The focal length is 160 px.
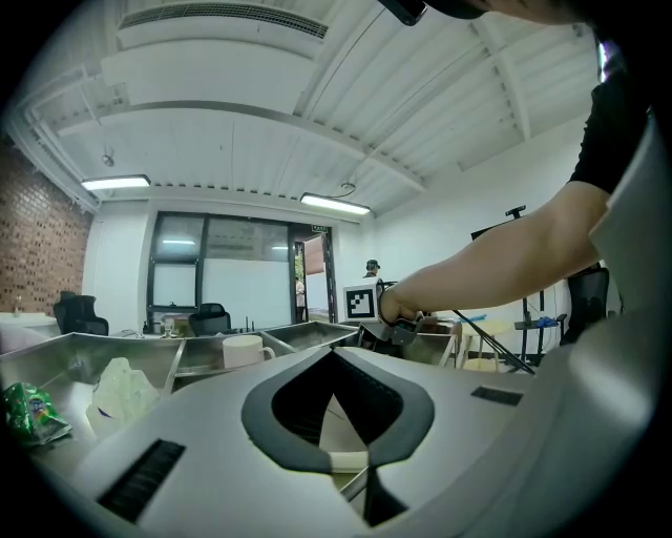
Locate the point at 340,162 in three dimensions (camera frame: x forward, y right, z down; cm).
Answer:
(203.6, 5.8, -153.1)

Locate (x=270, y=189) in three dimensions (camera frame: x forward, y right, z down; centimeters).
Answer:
(241.4, -112.4, -133.8)

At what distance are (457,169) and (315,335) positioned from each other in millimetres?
3117

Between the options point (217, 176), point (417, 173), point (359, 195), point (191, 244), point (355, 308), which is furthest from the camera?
point (359, 195)

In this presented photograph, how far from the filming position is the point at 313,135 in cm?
137.3

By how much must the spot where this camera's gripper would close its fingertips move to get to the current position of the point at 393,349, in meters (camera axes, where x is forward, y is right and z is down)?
(0.195, 0.112, 0.119)

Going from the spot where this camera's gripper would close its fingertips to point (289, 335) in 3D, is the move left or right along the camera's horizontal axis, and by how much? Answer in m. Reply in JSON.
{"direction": "left", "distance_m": 0.167}

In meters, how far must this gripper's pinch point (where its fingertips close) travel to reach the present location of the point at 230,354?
0.283

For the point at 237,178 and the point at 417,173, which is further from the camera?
the point at 417,173

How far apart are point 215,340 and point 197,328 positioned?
1.503m

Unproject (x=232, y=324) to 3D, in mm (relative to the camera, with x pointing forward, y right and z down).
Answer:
(2247, -1704, 915)

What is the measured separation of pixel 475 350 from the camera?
169.7 cm

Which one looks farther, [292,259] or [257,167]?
[292,259]

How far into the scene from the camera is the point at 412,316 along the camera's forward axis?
27.1 cm

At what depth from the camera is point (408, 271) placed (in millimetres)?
2774

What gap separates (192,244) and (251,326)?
1.676 meters

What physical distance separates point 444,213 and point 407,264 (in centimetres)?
108.8

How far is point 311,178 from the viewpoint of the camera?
90.81 inches

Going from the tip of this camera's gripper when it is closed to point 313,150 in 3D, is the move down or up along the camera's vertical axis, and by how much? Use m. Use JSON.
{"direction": "up", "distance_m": 1.584}

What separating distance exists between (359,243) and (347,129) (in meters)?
2.319

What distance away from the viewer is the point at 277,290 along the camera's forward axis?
2763 millimetres

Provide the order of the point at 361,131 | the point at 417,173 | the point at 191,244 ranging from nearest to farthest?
the point at 361,131 < the point at 191,244 < the point at 417,173

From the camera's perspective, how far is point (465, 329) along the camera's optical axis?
51.19 inches

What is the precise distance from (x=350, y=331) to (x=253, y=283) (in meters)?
2.570

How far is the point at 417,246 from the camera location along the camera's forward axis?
2.647 metres

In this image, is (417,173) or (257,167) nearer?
(257,167)

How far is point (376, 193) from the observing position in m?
2.848
